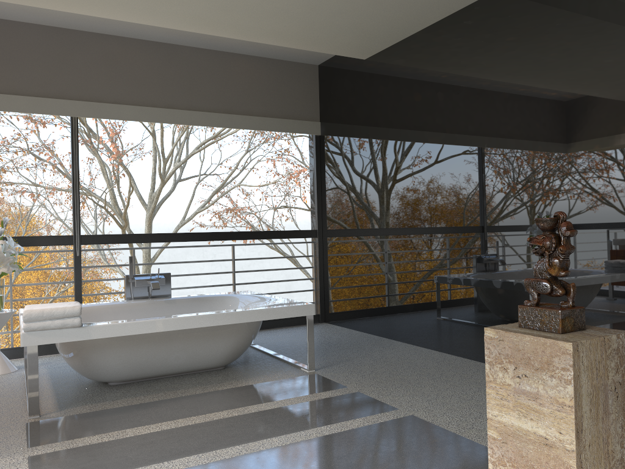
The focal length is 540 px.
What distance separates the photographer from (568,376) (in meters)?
1.53

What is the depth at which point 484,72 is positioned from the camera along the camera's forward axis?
4.11 meters

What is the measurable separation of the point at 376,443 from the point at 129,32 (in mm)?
4367

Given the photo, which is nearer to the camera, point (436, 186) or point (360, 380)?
point (360, 380)

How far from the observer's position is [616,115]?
3217mm

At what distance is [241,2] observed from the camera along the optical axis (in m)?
4.06

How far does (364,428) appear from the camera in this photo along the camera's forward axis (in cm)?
284

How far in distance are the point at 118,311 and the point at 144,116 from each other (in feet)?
6.53

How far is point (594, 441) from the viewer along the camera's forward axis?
61.3 inches

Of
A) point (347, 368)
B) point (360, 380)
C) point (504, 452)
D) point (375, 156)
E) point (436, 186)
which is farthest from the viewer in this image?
point (375, 156)

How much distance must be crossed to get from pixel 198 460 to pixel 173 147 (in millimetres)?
15716

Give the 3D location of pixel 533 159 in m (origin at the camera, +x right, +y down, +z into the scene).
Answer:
(1.53, -0.48, 3.73)

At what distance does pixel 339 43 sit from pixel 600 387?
410 cm

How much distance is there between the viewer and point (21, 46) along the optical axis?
4833 millimetres

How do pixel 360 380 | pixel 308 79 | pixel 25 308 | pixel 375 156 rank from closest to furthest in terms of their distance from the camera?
pixel 25 308, pixel 360 380, pixel 375 156, pixel 308 79

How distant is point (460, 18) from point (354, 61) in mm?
1524

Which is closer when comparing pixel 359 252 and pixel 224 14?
pixel 224 14

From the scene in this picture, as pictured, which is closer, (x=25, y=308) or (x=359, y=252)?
(x=25, y=308)

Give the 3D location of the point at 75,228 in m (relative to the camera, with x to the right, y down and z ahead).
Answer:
(-2.19, -0.01, 5.02)

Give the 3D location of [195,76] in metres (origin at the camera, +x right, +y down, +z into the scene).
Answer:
(-1.22, -1.58, 5.60)

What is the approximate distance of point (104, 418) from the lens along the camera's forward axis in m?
3.11

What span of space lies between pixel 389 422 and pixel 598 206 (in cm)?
184

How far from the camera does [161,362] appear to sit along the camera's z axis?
12.6ft
